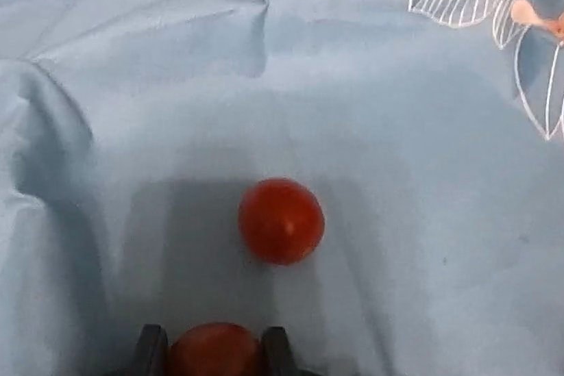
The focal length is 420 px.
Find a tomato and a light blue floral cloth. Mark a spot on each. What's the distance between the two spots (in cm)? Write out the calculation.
Tomato: pixel (280, 220), depth ≈ 12.5 cm
Light blue floral cloth: pixel (124, 25), depth ≈ 15.8 cm
Gap in the image plane ≈ 10.2 cm
Depth gap = 15.8 − 12.5 = 3.3 cm
Straight-line distance = √(gap in the image plane² + depth gap²) = √(10.2² + 3.3²) = 10.7 cm
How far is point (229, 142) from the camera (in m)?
0.165
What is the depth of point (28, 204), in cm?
11.5
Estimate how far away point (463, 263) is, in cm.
13.7
